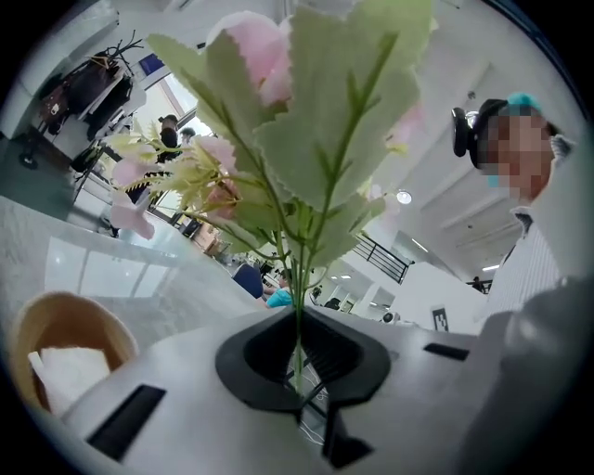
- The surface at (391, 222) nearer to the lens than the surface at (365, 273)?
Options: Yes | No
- No
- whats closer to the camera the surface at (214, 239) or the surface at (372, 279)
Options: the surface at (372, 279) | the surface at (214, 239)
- the surface at (214, 239)
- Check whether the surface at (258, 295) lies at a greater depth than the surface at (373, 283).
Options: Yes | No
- No
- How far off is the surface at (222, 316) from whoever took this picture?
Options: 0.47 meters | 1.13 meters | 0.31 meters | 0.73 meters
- 0.47 meters
